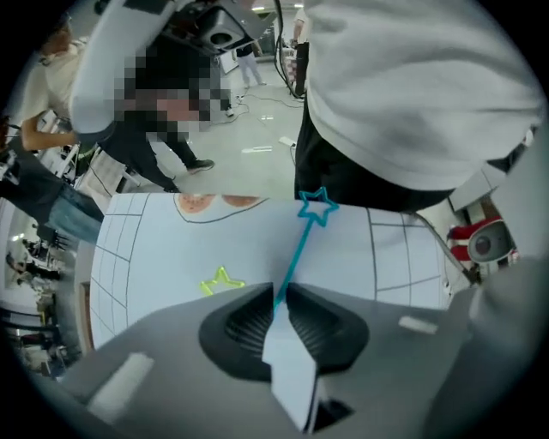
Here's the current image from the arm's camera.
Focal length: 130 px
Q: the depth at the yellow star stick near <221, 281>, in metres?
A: 0.112
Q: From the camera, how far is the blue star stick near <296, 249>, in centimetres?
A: 12.2
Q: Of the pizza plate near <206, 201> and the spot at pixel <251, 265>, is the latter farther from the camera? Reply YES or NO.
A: NO.
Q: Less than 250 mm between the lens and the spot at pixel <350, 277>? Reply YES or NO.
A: YES.
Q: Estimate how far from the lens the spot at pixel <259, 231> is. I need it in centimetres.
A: 12.9
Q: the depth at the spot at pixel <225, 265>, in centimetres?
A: 11.8
